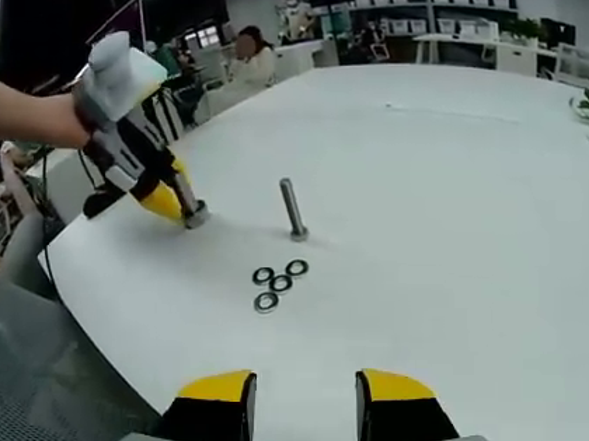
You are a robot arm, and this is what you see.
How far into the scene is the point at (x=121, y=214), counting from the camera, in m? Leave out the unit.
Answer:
0.432
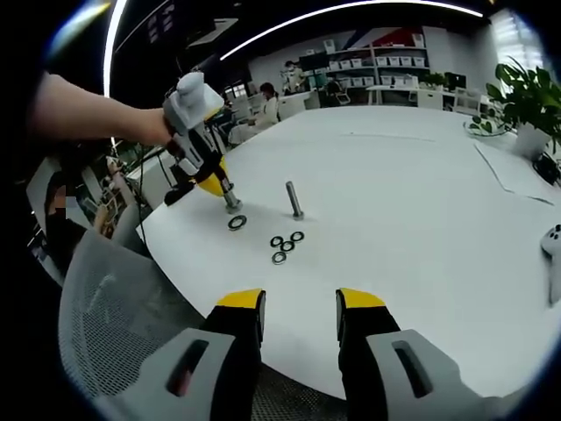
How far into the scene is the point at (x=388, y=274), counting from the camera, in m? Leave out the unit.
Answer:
0.169
